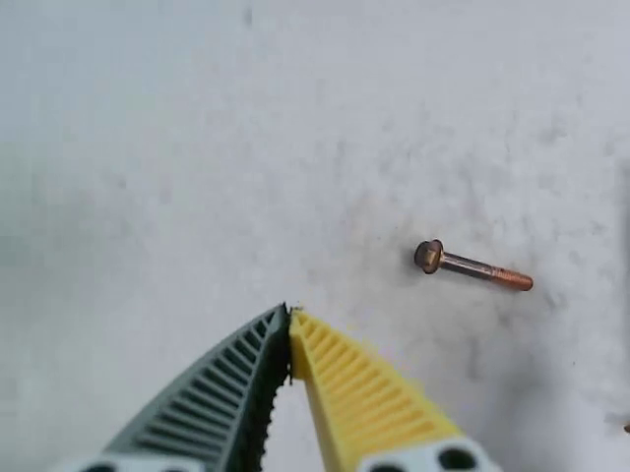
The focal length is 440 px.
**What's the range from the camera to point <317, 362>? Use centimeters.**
10.8 cm

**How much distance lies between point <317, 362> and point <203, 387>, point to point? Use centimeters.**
2.8 cm

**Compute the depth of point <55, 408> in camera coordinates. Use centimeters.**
25.0 cm

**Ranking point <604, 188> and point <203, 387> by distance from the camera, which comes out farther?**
point <604, 188>

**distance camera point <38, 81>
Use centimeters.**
27.3 cm

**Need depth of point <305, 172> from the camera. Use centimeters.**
27.4 cm

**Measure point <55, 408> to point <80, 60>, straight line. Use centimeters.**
20.9 cm

